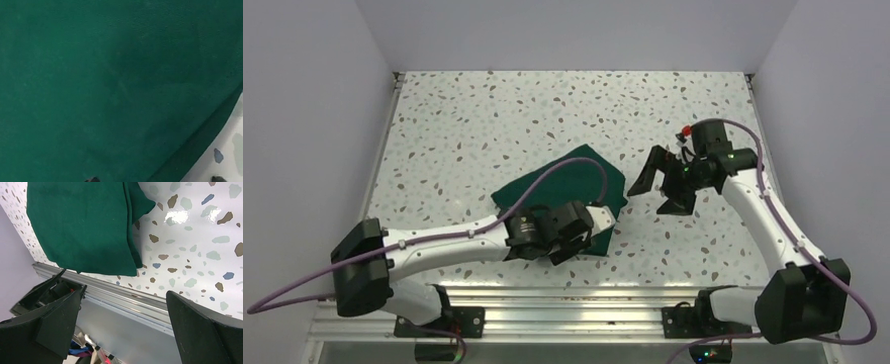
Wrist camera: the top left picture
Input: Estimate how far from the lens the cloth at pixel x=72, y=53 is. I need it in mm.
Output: 179 mm
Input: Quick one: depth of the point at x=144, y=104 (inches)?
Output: 6.7 in
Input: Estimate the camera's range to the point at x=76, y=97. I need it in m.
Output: 0.184 m
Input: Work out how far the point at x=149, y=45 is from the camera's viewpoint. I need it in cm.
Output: 16.3 cm
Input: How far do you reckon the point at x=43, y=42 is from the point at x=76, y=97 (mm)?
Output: 34 mm
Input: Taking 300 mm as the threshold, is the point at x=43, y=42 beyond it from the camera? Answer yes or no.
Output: No
